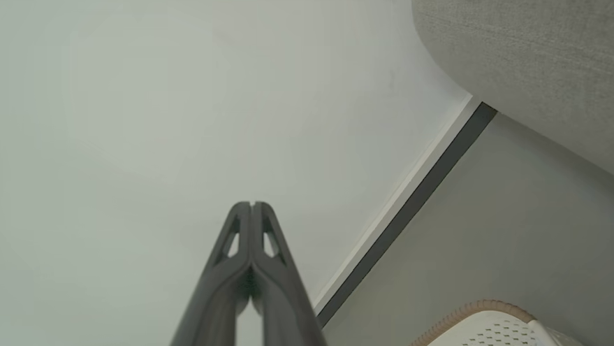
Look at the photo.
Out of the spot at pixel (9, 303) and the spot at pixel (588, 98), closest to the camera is the spot at pixel (588, 98).
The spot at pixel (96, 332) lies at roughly 29.1 inches from the camera.
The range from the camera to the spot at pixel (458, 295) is 23.3 inches.
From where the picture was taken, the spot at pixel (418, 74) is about 23.1 inches away.
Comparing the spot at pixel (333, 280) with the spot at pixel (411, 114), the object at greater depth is the spot at pixel (333, 280).
